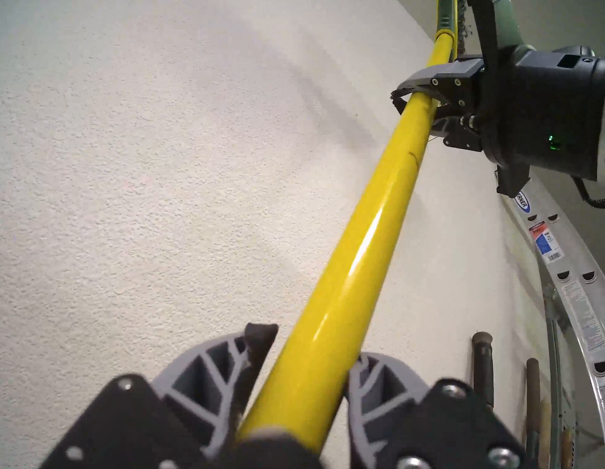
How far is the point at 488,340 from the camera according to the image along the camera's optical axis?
589 millimetres

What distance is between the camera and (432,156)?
86.6 centimetres

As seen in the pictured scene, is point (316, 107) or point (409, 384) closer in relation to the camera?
point (409, 384)

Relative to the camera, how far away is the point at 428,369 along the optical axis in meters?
0.48

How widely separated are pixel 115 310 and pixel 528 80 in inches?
13.11

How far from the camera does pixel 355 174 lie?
0.56 m

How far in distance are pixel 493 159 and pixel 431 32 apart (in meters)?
1.98

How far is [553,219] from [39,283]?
127.7 cm

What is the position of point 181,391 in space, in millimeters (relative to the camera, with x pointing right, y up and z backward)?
(-34, -44, -79)

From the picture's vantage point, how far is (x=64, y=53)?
0.29 metres

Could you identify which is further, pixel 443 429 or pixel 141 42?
pixel 141 42

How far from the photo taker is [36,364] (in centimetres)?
18.6

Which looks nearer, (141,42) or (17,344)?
(17,344)

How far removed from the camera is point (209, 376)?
86 mm

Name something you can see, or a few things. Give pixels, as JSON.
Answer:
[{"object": "pole", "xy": [346, 285]}]

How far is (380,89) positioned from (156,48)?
2.046 feet

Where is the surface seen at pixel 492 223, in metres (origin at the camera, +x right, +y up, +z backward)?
(0.661, 0.040, -1.015)

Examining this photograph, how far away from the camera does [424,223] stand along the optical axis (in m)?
0.67
